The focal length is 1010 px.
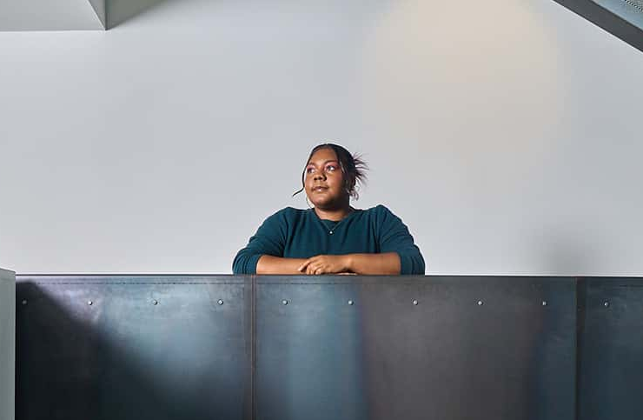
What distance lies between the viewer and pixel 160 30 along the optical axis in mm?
4567

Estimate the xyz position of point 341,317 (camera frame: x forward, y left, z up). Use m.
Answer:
(2.28, -0.05, -0.24)

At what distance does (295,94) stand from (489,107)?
0.87m

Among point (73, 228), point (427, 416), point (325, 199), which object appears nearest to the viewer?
point (427, 416)

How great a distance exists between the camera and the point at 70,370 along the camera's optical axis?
7.45 ft

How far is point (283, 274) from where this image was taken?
242cm

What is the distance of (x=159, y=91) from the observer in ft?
14.9

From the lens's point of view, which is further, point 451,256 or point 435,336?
point 451,256

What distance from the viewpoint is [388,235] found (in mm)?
2906

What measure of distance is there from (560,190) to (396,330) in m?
2.44

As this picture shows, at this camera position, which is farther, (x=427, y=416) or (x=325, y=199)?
(x=325, y=199)

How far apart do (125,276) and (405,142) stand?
2.42 m

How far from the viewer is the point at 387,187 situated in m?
4.50

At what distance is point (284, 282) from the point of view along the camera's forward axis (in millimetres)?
2297

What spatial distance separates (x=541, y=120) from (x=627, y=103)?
0.41m

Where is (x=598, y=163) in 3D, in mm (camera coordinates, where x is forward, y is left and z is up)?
(4544, -1243, 207)

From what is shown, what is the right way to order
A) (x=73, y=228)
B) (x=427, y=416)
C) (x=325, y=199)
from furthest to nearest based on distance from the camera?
1. (x=73, y=228)
2. (x=325, y=199)
3. (x=427, y=416)

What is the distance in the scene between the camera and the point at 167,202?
4.48m

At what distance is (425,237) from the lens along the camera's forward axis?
4491 millimetres

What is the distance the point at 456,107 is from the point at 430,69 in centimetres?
21

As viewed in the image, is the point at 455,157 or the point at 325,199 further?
the point at 455,157

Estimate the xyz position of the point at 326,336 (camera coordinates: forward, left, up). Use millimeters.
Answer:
(2276, -11, -285)

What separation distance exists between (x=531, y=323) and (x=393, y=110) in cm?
236
